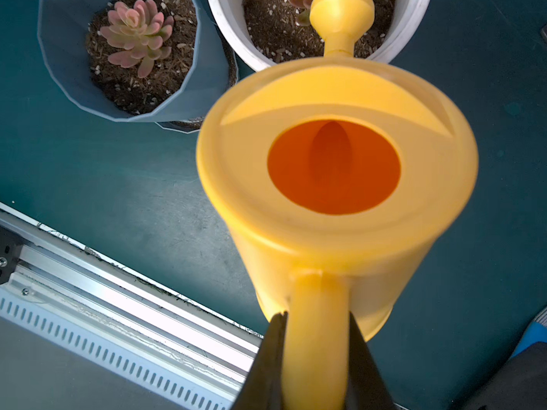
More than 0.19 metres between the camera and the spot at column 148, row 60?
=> Yes
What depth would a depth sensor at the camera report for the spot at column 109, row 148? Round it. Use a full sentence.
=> From the lens, the spot at column 109, row 148 is about 0.38 metres away.
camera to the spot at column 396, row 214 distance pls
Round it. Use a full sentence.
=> The spot at column 396, row 214 is at a depth of 0.07 metres.
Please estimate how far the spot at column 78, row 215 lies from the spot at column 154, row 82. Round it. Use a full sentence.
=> A straight line from the spot at column 78, row 215 to the spot at column 154, row 82 would be 0.24 metres long.
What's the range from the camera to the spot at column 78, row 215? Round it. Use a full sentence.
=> The picture puts the spot at column 78, row 215 at a depth of 0.40 metres.
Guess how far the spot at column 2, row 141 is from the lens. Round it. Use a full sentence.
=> In camera coordinates, the spot at column 2, row 141 has a depth of 0.40 metres.
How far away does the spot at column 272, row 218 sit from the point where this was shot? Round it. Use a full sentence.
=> The z-distance from the camera to the spot at column 272, row 218 is 0.07 metres.
